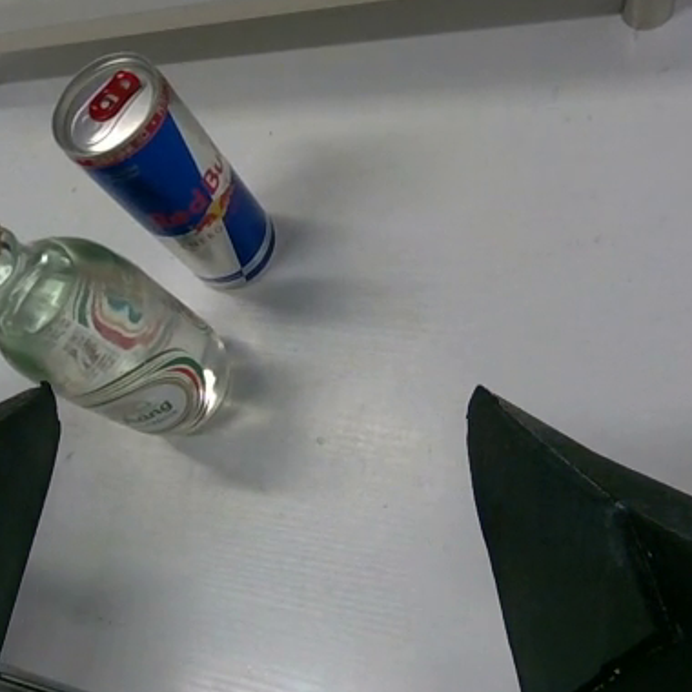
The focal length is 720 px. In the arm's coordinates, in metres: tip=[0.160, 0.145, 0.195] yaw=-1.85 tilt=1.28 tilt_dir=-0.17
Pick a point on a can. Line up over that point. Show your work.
Can: pixel (121, 124)
Where the gripper would land: (435, 519)
Error right in the picture ≈ -0.090 m
Error up in the picture ≈ 0.143 m
Picture right, in the arm's axes = (cos(yaw), sin(yaw)) = (cos(-1.85), sin(-1.85)) = (-0.276, -0.961)
Picture up, in the arm's axes = (-sin(yaw), cos(yaw)) = (0.961, -0.276)
Move = error right * picture right + error up * picture up = -0.090 * (-0.276, -0.961) + 0.143 * (0.961, -0.276) = (0.162, 0.047) m
Target = tip + move = (0.160, 0.145) + (0.162, 0.047) = (0.322, 0.192) m
Distance to move = sqrt(0.162^2 + 0.047^2) = 0.169 m
Already lined up (within 0.02 m)? 0.169 >= 0.02, so no
